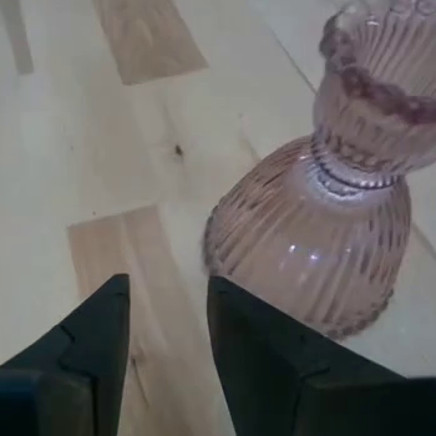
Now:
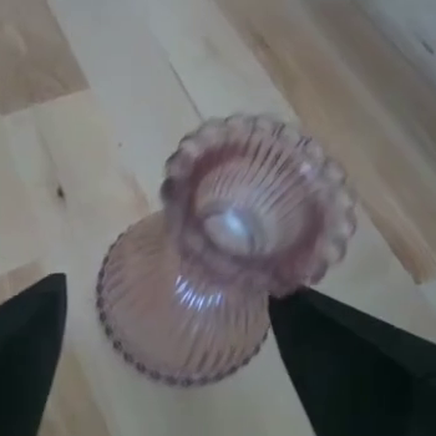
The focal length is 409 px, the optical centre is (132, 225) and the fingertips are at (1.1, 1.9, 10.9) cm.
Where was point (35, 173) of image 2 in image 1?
[155, 134]
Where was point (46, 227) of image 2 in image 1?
[163, 178]
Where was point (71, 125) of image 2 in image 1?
[191, 96]
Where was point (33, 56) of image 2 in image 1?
[158, 44]
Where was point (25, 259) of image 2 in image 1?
[141, 203]
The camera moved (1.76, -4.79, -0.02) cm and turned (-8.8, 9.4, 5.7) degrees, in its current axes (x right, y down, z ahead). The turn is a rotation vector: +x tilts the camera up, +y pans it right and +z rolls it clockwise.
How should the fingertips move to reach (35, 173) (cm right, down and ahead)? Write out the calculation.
In image 1: (155, 134)
Lens distortion: small
Without the rotation = (155, 134) rotated by (8.8, -9.4, -5.7) degrees = (74, 66)
Shift in y = 66 - 173 = -107 px
Pixels from centre = 66 - 225 = -159 px
Depth = (focal length · move down - pixels from centre · move ahead) / shift = (409 · (-4.79) - (-159) · (-0.02)) / (-107) = (-1959.11 - 3.18) / (-107) = -1962.29 / (-107) = 18.3 cm
Right of the camera = (x - centre x) · depth / focal length = (35 - 132) · 18.3 / 409 = -4.3 cm
Down from the camera = (y - centre y) · depth / focal length = (173 - 225) · 18.3 / 409 = -2.3 cm
From the fingertips = (right, down, depth) - fingertips = (-4.3, -2.3, 18.3) - (1.1, 1.9, 10.9) = (-5.4, -4.2, 7.4) cm
If I closed now, would that point be between the fingertips? no
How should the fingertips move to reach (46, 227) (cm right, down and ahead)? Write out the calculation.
In image 1: (163, 178)
Lens distortion: small
Without the rotation = (163, 178) rotated by (8.8, -9.4, -5.7) degrees = (87, 113)
Shift in y = 113 - 227 = -114 px
Pixels from centre = 113 - 225 = -112 px
Depth = (focal length · move down - pixels from centre · move ahead) / shift = (409 · (-4.79) - (-112) · (-0.02)) / (-114) = (-1959.11 - 2.24) / (-114) = -1961.35 / (-114) = 17.2 cm
Right of the camera = (x - centre x) · depth / focal length = (46 - 132) · 17.2 / 409 = -3.6 cm
Down from the camera = (y - centre y) · depth / focal length = (227 - 225) · 17.2 / 409 = 0.1 cm
From the fingertips = (right, down, depth) - fingertips = (-3.6, 0.1, 17.2) - (1.1, 1.9, 10.9) = (-4.7, -1.8, 6.3) cm
If I closed now, would that point be between the fingertips? no
